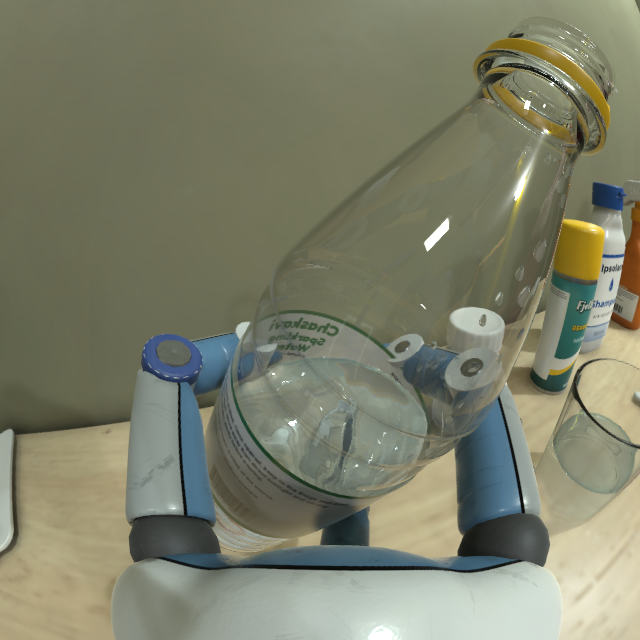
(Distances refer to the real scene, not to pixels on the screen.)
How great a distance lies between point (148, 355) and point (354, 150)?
0.232 m

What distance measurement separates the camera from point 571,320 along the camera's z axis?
18.9 centimetres

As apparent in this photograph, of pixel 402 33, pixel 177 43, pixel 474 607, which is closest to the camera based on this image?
pixel 474 607

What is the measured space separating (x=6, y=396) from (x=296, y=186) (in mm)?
453

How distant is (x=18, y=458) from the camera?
20.3 centimetres

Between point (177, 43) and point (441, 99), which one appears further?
point (441, 99)

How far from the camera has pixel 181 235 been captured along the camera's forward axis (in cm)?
22.0

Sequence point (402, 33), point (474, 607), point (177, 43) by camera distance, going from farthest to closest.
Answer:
point (402, 33)
point (177, 43)
point (474, 607)

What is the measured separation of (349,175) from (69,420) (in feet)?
1.392

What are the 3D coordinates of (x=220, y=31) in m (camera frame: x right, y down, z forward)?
(-0.083, -0.241, 0.150)

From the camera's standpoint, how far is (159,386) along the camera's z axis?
63mm

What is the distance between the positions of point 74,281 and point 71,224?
54 mm

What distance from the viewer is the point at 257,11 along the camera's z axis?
0.147 metres

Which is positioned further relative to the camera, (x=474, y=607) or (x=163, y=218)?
(x=163, y=218)

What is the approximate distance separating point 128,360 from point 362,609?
0.307m

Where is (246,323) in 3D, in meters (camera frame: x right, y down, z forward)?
(-0.027, 0.001, 0.106)

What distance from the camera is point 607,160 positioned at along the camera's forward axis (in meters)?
0.288

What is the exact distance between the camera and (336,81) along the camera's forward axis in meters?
0.193

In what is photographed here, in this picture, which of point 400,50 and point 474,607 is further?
point 400,50

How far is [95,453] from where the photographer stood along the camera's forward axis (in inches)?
9.01

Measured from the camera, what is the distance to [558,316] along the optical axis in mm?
199

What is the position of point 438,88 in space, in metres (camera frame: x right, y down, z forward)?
(0.116, -0.227, 0.209)

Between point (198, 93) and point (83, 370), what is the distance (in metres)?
0.292
